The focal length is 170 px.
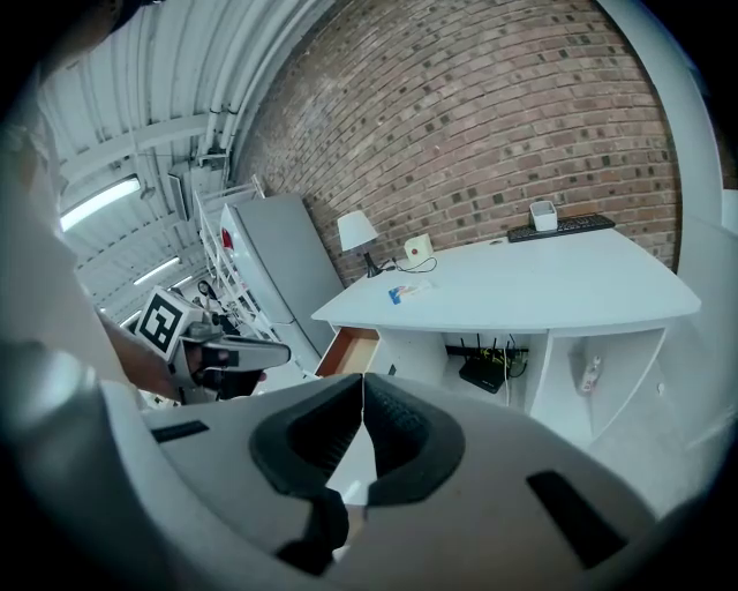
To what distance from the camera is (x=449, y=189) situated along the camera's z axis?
71.4cm

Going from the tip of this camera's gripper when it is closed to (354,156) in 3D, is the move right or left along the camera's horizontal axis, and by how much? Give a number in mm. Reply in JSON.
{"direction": "left", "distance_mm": 64}

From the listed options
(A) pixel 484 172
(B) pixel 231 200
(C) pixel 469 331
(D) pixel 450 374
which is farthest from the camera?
(B) pixel 231 200

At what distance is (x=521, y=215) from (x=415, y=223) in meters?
0.521

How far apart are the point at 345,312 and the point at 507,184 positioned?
87.3 cm

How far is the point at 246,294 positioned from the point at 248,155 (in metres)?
1.555

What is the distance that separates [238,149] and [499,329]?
2.796m

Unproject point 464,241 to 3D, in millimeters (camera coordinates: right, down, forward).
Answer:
(489, -249, 796)

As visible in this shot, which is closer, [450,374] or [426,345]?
[426,345]

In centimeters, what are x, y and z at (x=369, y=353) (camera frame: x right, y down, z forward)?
(1.3, 28.6, 77.6)

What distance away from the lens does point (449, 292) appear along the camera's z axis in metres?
0.469

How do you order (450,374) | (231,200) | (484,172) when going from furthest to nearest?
(231,200) > (450,374) > (484,172)

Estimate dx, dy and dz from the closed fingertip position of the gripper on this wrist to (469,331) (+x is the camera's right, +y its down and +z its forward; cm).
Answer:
(23.0, 3.4, 23.5)

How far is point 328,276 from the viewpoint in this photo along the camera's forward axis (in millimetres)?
1348

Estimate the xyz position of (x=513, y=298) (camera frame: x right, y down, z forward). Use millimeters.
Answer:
(321, 15, 317)

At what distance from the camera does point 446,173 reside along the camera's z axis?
0.679 m

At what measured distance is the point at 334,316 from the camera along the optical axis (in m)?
0.679

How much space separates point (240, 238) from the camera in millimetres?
893

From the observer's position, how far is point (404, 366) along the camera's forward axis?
73.1cm

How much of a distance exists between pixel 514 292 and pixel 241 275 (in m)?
1.604

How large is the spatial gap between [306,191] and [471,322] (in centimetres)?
142.2

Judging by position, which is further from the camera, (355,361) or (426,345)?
(426,345)

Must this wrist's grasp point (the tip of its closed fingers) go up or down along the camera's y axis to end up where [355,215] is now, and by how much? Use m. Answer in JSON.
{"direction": "up", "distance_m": 0.442}

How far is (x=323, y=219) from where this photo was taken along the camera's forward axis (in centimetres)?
128.5

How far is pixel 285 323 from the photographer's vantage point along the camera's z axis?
1147mm

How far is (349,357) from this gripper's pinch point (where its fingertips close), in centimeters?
78.1

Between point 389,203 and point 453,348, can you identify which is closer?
point 389,203
